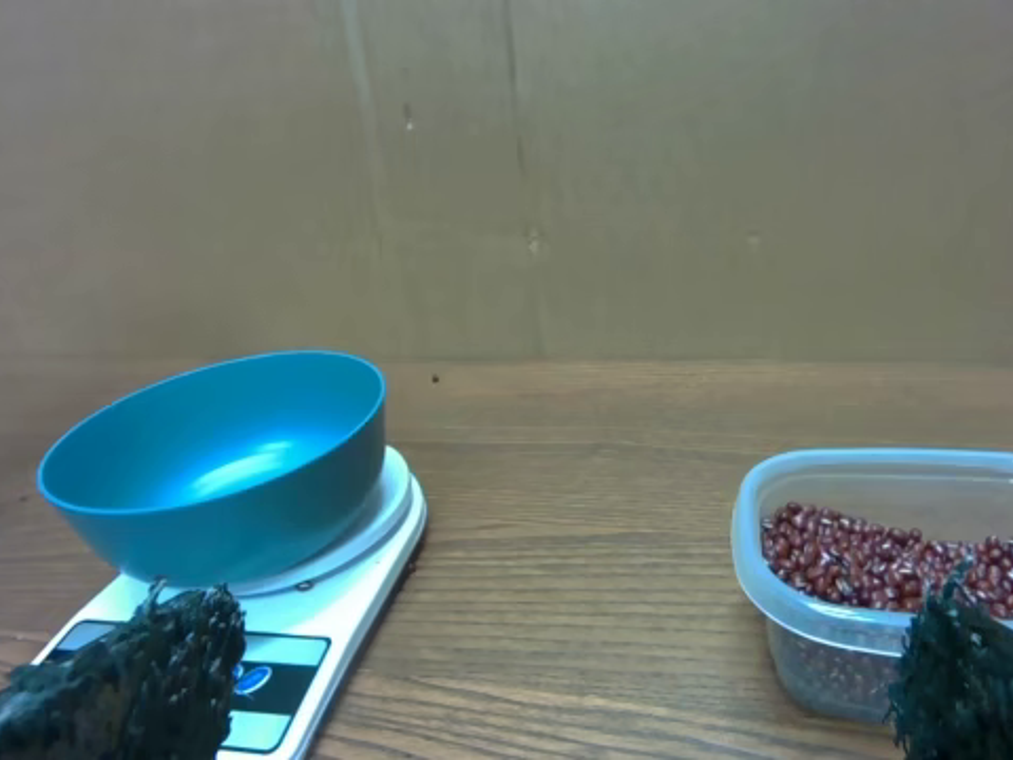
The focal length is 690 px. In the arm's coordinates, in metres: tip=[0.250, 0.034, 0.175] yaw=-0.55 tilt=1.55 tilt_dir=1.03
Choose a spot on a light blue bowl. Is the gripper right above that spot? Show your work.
Light blue bowl: pixel (281, 412)
Spot straight below the gripper: below the picture
Gap right in the picture ≈ -0.202 m
Gap up in the picture ≈ 0.309 m
Picture right, in the arm's axes = (cos(yaw), sin(yaw)) = (cos(-0.55), sin(-0.55)) = (0.853, -0.523)
Picture up, in the arm's axes = (-sin(yaw), cos(yaw)) = (0.523, 0.853)
Move = gap right · picture right + gap up · picture up = -0.202 · (0.853, -0.523) + 0.309 · (0.523, 0.853) = (-0.011, 0.369) m
Target = tip + move = (0.250, 0.034) + (-0.011, 0.369) = (0.239, 0.403) m
Distance to move = √((-0.011)² + 0.369²) = 0.369 m
Lined up (within 0.02 m)? 0.369 ≥ 0.02, so no
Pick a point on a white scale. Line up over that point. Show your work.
White scale: pixel (315, 609)
Spot straight below the gripper: below the picture
Gap right in the picture ≈ -0.145 m
Gap up in the picture ≈ 0.183 m
Picture right, in the arm's axes = (cos(yaw), sin(yaw)) = (cos(-0.55), sin(-0.55)) = (0.853, -0.523)
Picture up, in the arm's axes = (-sin(yaw), cos(yaw)) = (0.523, 0.853)
Move = gap right · picture right + gap up · picture up = -0.145 · (0.853, -0.523) + 0.183 · (0.523, 0.853) = (-0.028, 0.232) m
Target = tip + move = (0.250, 0.034) + (-0.028, 0.232) = (0.222, 0.266) m
Distance to move = √((-0.028)² + 0.232²) = 0.234 m
Lined up before the move (within 0.02 m)? 0.234 ≥ 0.02, so no
